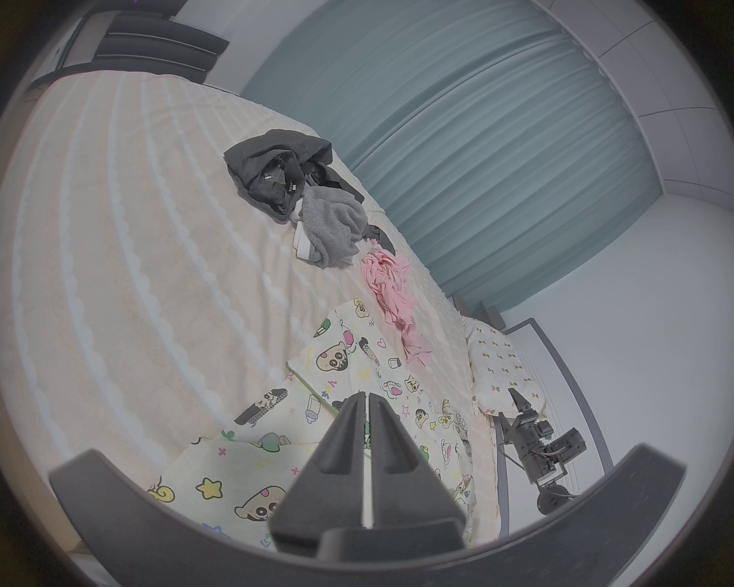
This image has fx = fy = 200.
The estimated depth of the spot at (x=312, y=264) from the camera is 384 millimetres.
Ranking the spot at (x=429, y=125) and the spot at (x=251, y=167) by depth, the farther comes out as the spot at (x=429, y=125).
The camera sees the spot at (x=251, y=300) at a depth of 238 millimetres.
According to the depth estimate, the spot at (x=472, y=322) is 1108 millimetres from the camera.
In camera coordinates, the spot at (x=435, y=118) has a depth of 1072 millimetres.
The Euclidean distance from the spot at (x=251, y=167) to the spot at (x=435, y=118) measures 1446 millimetres.
